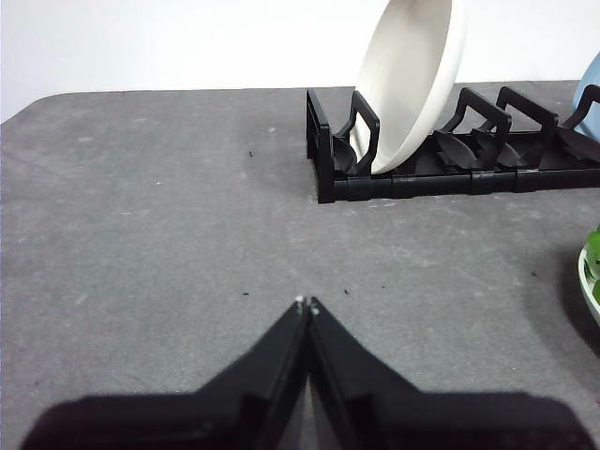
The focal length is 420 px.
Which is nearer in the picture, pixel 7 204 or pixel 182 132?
pixel 7 204

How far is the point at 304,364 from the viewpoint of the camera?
11.7 cm

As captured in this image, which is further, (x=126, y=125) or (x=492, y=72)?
(x=492, y=72)

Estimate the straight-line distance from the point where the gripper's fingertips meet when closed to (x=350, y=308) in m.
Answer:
0.172

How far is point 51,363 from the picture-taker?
0.843 ft

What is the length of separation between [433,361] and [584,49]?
2.490 feet

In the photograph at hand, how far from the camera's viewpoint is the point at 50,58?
0.679 m

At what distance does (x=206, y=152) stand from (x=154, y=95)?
0.847ft

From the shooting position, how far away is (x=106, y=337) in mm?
273

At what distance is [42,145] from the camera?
1.725 ft

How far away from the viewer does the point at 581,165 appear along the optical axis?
1.448 ft

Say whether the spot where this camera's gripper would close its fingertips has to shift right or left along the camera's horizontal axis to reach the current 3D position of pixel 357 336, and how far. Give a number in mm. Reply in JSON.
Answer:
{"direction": "right", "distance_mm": 33}

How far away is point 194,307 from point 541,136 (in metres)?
0.361

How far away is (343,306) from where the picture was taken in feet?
0.985

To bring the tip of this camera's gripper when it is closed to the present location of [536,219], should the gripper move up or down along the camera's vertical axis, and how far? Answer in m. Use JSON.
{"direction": "up", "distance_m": 0.032}

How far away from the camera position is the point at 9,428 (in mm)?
223

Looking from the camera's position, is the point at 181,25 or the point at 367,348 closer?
the point at 367,348

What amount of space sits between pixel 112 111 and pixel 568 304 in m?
0.620

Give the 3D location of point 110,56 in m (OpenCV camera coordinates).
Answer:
(-0.316, -0.271, 0.688)

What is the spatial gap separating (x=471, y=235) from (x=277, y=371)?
32.4 cm

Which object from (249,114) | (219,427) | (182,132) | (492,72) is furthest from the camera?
(492,72)

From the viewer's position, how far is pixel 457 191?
434 millimetres

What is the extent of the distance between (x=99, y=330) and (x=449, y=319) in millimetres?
232

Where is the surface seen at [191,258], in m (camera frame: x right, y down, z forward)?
(-0.092, 0.026, 0.341)

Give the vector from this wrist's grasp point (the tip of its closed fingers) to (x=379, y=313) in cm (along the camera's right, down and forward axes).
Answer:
(5.0, 3.4, 16.3)

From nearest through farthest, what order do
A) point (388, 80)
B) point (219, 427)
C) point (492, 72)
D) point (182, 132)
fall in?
1. point (219, 427)
2. point (388, 80)
3. point (182, 132)
4. point (492, 72)

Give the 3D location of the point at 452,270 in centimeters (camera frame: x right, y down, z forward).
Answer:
(11.4, 3.5, 33.4)
